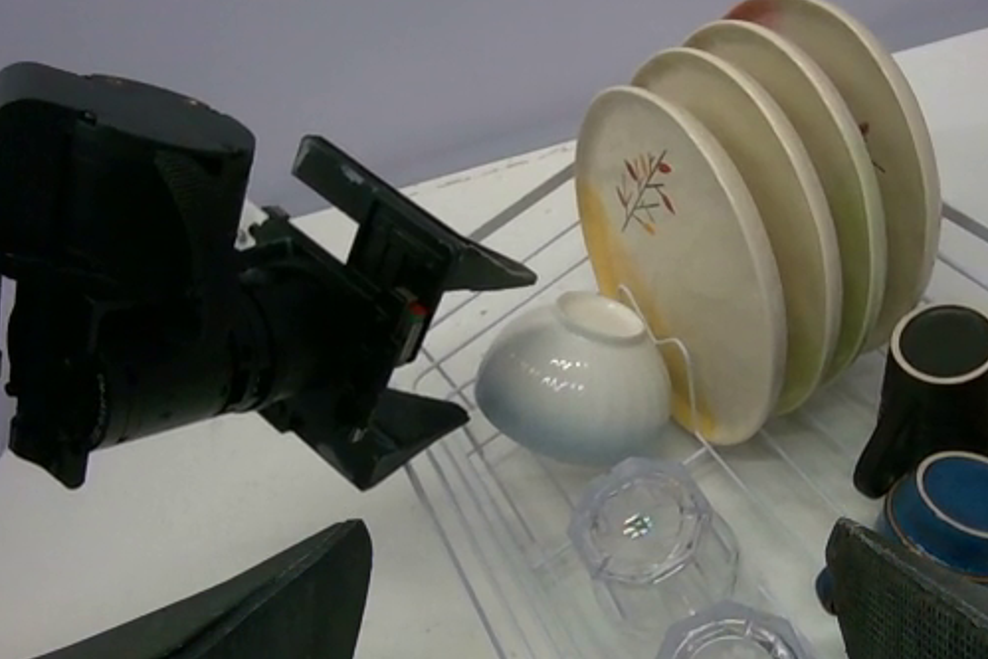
Is the dark cup seen at (947, 378) inside a full-height crop that spans from the image's right edge to the gripper?
(a) no (b) yes
(b) yes
Where would the blue cup seen at (961, 509) land, bottom or top, once the image is given a quarter-turn clockwise?
(a) top (b) bottom
(b) bottom
